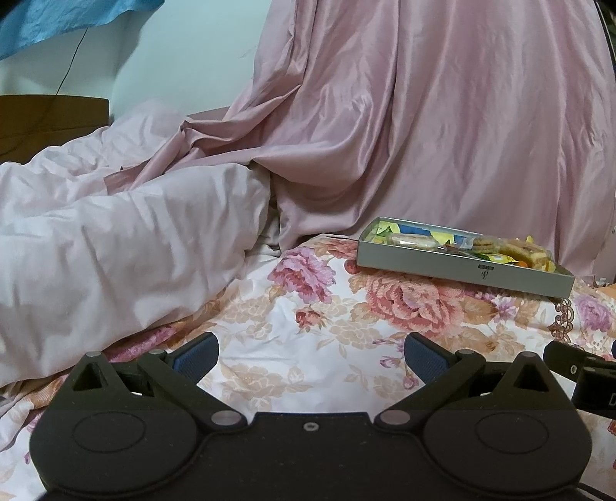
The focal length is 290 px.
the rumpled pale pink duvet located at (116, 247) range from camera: 8.8 inches
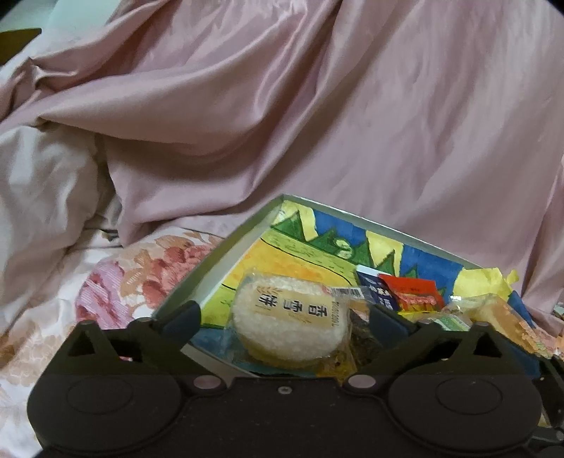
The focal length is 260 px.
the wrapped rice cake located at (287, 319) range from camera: 6.0 inches
